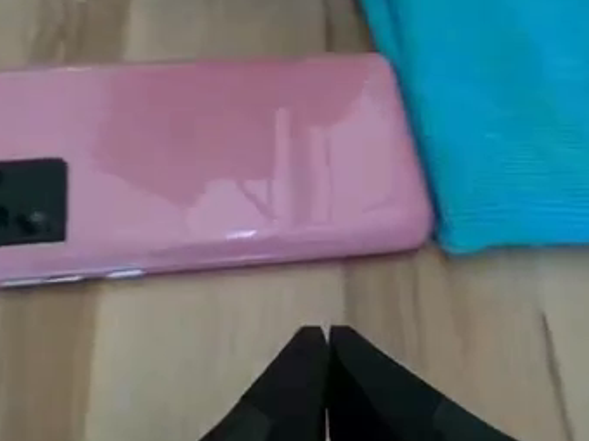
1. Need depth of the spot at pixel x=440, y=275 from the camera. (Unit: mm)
The depth is 165 mm.
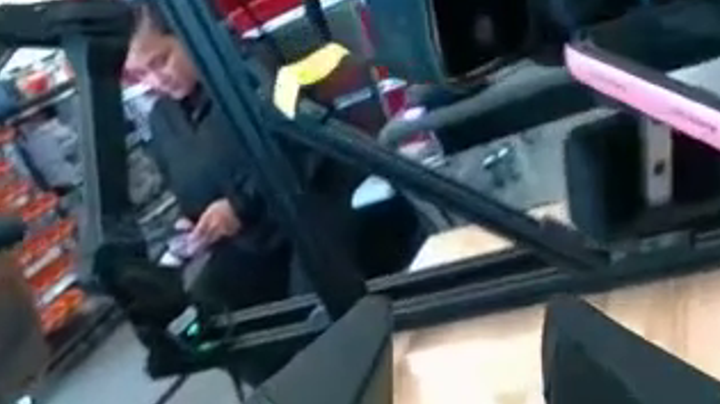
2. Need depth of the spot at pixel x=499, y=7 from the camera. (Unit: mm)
The depth is 229 mm.
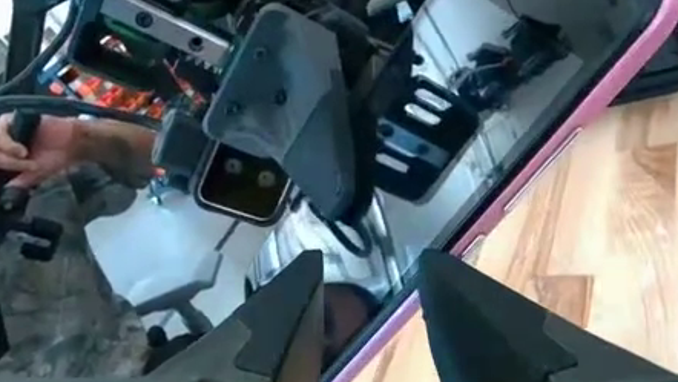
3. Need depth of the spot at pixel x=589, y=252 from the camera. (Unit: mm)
The depth is 341 mm.
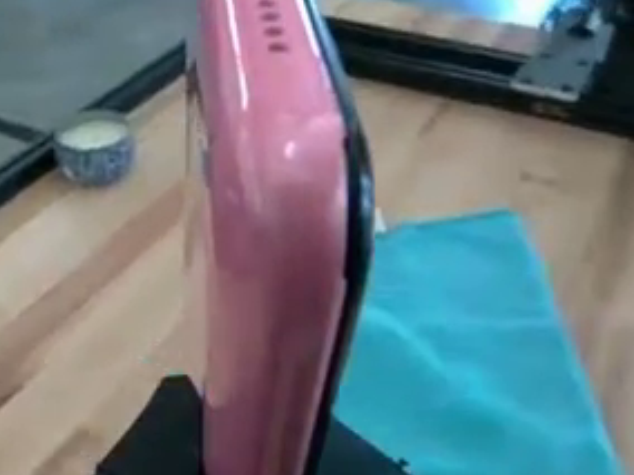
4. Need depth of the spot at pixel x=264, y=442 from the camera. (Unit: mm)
The depth is 67 mm.
